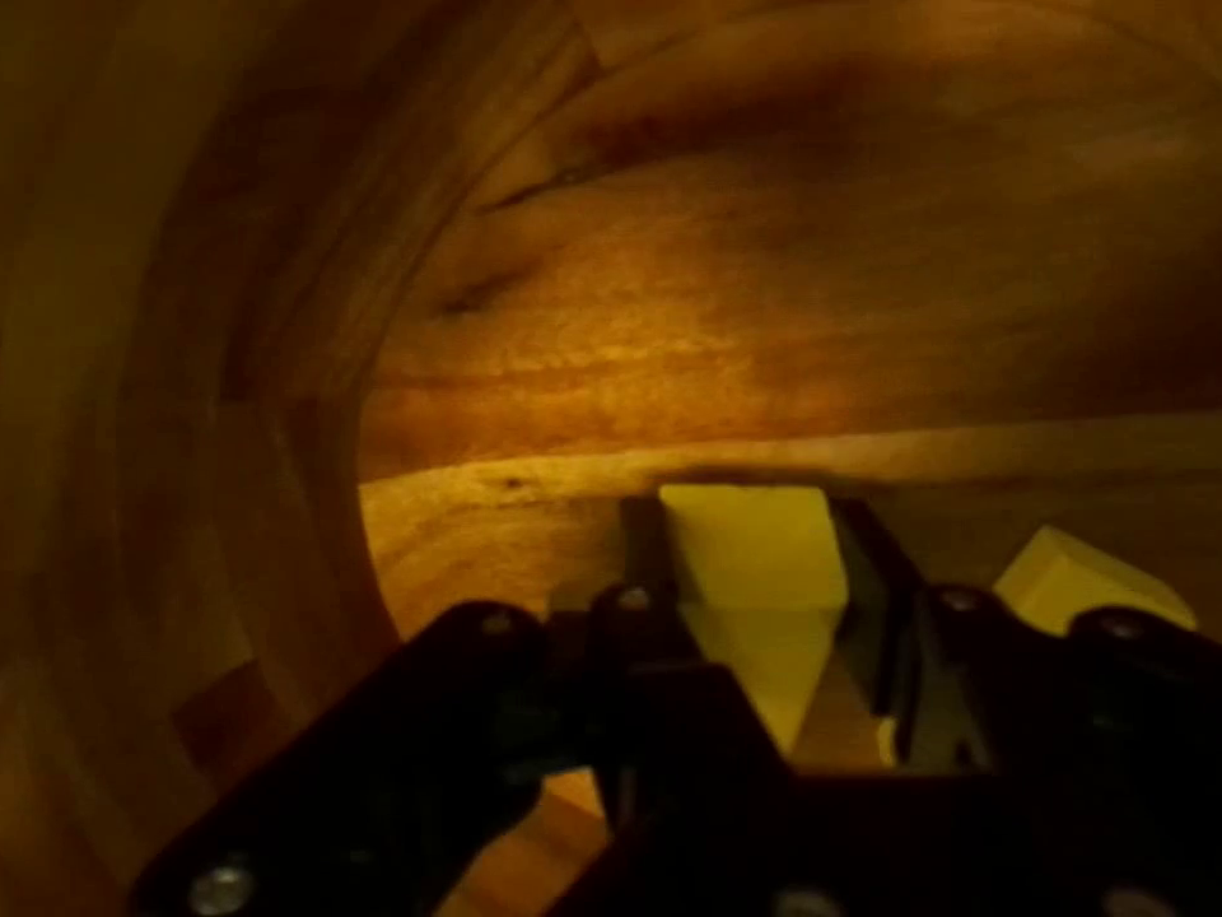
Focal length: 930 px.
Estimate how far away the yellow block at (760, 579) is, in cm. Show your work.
Actual size ≈ 5.1 cm
Opposite edges: (742, 487), (792, 745)
Size in the image = √((792 − 742)² + (745 − 487)²) = 263 px
Distance from the camera = focal length × actual size ÷ size in the image = 930 × 5.1 ÷ 263 = 18.0 cm
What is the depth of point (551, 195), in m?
0.160
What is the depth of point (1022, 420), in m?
0.174
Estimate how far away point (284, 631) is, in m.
0.183
